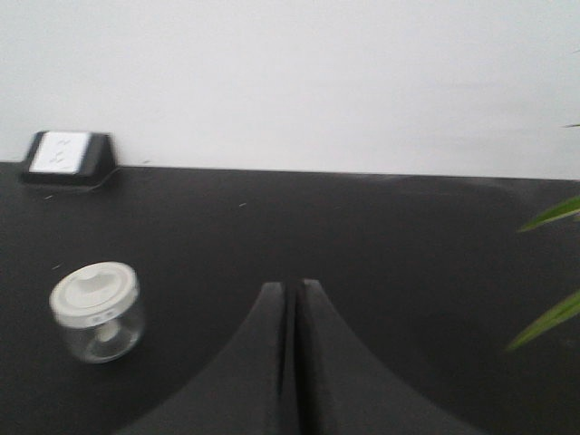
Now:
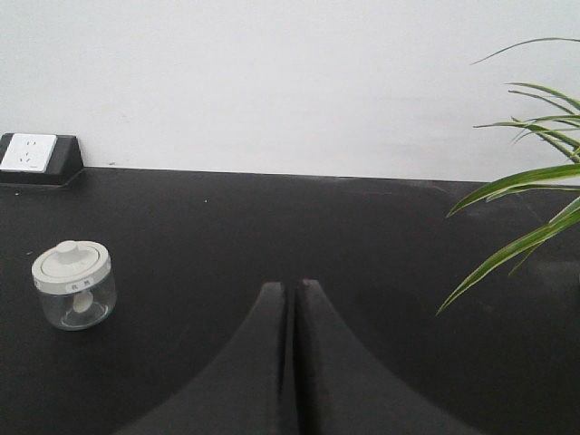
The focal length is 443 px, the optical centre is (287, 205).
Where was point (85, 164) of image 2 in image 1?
[119, 163]
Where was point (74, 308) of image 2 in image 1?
[99, 338]
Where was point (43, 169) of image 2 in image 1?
[75, 170]
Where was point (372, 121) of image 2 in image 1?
[429, 112]
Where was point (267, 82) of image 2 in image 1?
[310, 70]
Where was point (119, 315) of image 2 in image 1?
[147, 344]
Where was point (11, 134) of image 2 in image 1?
[44, 132]
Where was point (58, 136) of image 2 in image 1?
[92, 133]
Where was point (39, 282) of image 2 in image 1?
[59, 314]
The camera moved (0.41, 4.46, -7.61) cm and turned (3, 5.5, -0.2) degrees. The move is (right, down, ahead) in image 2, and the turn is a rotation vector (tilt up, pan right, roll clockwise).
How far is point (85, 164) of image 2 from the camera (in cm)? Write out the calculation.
Same point in image 1: (119, 163)
Lens distortion: small
Without the rotation = (119, 163) rotated by (-3, -5.5, 0.2) degrees = (69, 184)
Shift in y = 184 - 164 = 20 px
Pixels from centre = 184 - 205 = -21 px
Depth = (focal length * move down - pixels from centre * move ahead) / shift = (443 * 4.46 - (-21) * (-7.61)) / 20 = (1975.78 - 159.81) / 20 = 1815.97 / 20 = 90.8 cm
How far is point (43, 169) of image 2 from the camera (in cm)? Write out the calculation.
Same point in image 1: (75, 170)
Lens distortion: small
Without the rotation = (75, 170) rotated by (-3, -5.5, 0.2) degrees = (21, 191)
Shift in x = 21 - 43 = -22 px
Pixels from centre = 21 - 287 = -266 px
Depth = (focal length * move right - pixels from centre * move ahead) / shift = (443 * 0.41 - (-266) * (-7.61)) / (-22) = (181.63 - 2024.26) / (-22) = -1842.63 / (-22) = 83.8 cm
